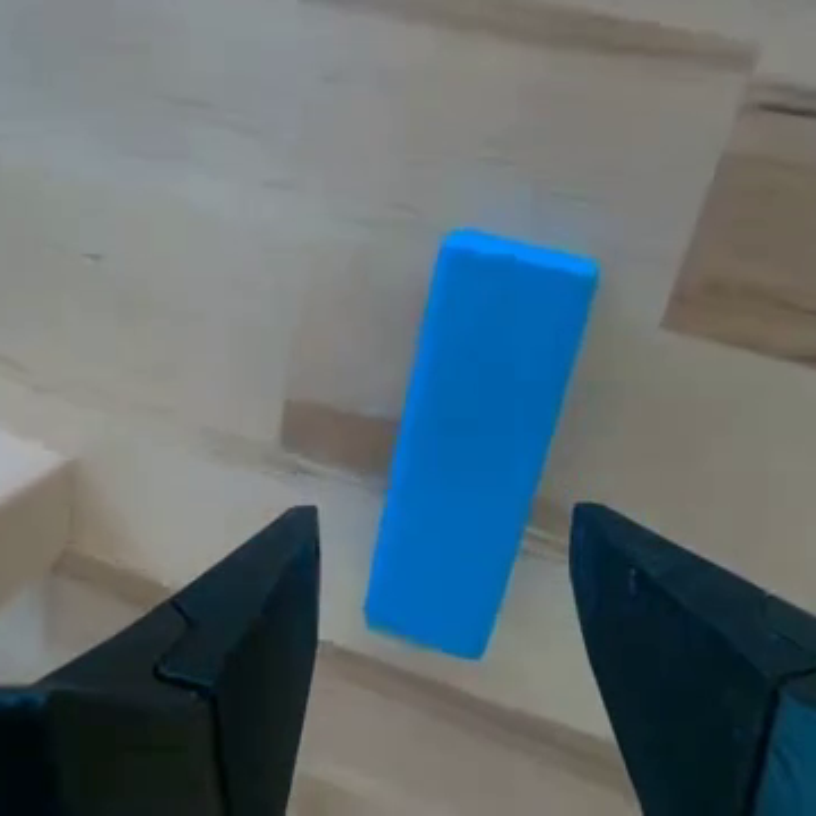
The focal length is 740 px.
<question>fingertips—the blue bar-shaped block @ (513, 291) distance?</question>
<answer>Around 3.8 centimeters</answer>
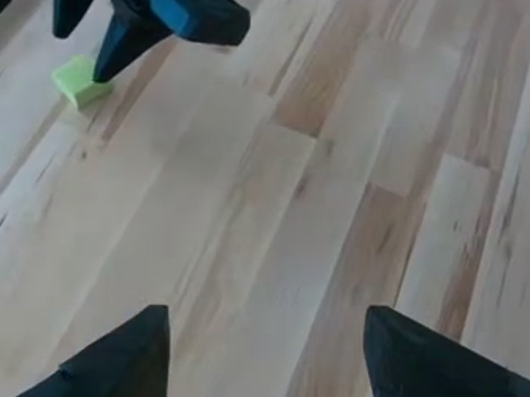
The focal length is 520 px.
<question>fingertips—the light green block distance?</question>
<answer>Around 33.2 centimeters</answer>
